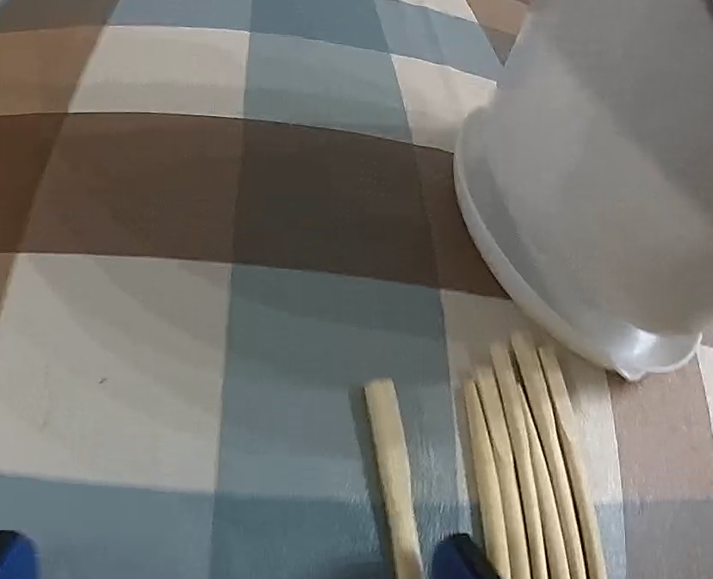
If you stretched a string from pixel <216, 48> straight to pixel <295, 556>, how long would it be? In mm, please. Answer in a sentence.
Between pixel <216, 48> and pixel <295, 556>, the distance is 189 millimetres.
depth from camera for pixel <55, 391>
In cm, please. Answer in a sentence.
Pixel <55, 391> lies at roughly 11.3 centimetres from the camera.
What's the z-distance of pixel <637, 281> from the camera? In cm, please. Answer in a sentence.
The estimated depth of pixel <637, 281> from the camera is 12.9 centimetres.
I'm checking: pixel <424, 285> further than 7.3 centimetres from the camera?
Yes.
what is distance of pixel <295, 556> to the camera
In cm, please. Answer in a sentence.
Pixel <295, 556> is at a depth of 11.0 centimetres.
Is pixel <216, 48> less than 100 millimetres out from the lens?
No.
